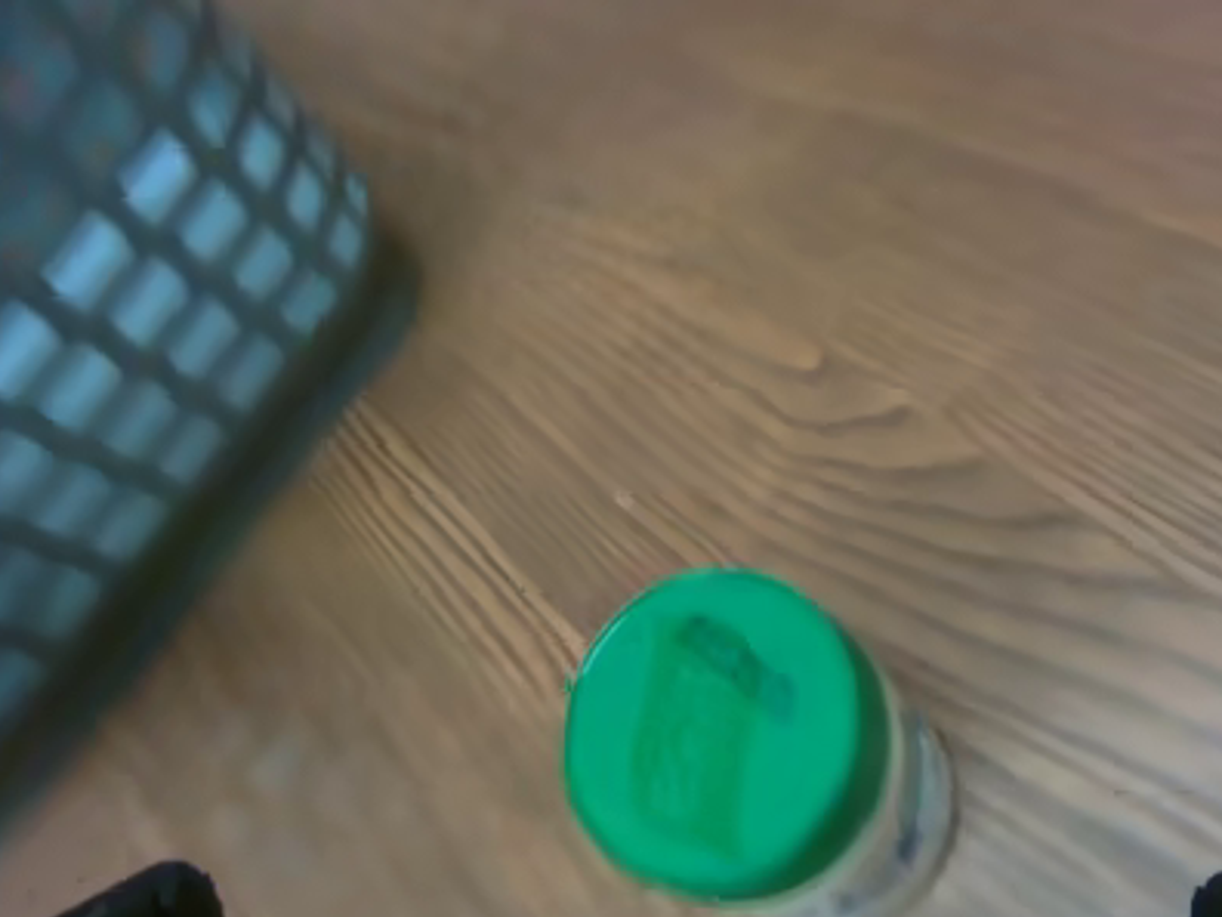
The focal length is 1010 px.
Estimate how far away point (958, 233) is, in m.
0.327
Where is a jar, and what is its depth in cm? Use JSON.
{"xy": [729, 742], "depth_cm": 19.3}
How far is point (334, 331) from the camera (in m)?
0.396
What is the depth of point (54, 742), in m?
0.400
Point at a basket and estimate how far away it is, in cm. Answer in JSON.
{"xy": [10, 402], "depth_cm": 31.8}
